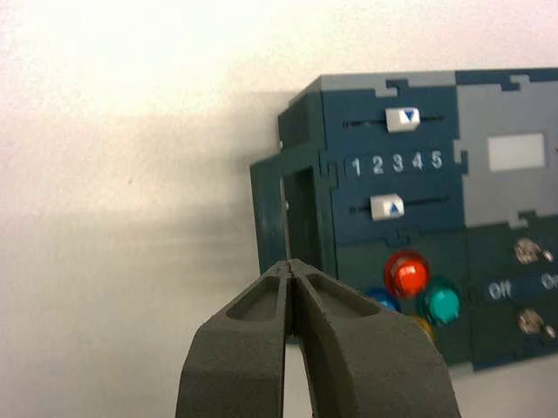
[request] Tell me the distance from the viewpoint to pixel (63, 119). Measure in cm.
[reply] Approx. 28.9 cm.
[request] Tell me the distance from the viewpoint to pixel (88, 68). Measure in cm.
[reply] Approx. 29.3 cm.
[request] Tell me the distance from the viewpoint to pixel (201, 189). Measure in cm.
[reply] Approx. 31.5 cm.
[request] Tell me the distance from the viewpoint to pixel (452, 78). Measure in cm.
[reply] Approx. 27.0 cm.
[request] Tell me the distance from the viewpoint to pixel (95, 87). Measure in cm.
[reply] Approx. 29.5 cm.
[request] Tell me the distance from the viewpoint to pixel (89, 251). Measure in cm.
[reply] Approx. 29.4 cm.
